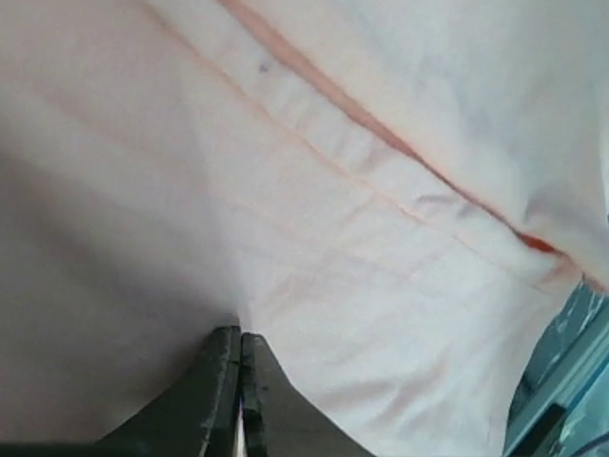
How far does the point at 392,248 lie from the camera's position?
186 millimetres

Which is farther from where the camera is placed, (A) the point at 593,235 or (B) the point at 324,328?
(A) the point at 593,235

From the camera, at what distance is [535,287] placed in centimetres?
29.1

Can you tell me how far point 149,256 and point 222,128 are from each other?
0.092ft

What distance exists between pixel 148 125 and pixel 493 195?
0.14m

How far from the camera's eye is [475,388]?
27.9 cm

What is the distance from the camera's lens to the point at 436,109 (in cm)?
17.6

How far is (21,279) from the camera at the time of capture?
0.10m

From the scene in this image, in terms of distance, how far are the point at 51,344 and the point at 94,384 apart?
0.01 metres

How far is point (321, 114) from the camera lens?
142 mm

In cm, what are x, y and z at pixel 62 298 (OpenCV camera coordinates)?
(-4.2, 1.2, 10.6)

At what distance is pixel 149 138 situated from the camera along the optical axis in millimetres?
109

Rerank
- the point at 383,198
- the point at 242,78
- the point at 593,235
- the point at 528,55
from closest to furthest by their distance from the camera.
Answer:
the point at 242,78
the point at 383,198
the point at 528,55
the point at 593,235

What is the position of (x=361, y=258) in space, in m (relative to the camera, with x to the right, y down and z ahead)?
(0.015, 0.008, 0.175)

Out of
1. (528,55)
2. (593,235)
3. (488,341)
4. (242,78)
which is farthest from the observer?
(593,235)

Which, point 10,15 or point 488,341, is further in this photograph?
point 488,341

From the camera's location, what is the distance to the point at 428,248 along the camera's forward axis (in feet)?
0.66

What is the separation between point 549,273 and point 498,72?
12.6 centimetres

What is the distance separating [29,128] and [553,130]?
20.1 cm

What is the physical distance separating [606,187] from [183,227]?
257 mm

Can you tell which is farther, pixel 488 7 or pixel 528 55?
pixel 528 55

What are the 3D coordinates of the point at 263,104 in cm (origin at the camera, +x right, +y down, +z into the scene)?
(-0.8, -2.5, 12.8)

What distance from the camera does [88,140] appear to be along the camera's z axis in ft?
0.33
